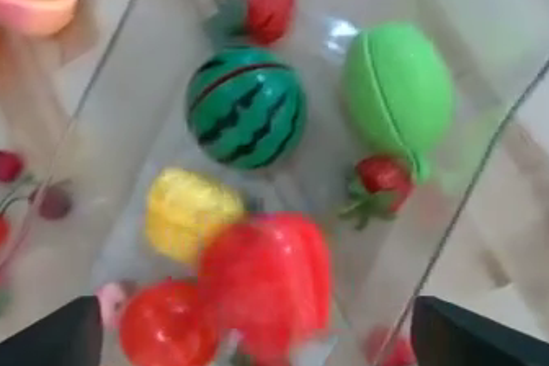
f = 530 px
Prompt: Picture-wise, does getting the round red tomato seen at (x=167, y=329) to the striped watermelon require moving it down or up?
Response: Up

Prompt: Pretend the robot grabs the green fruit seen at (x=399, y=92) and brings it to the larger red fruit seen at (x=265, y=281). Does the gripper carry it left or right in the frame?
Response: Left

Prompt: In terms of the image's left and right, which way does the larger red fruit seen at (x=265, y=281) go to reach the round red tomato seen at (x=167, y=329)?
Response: Left

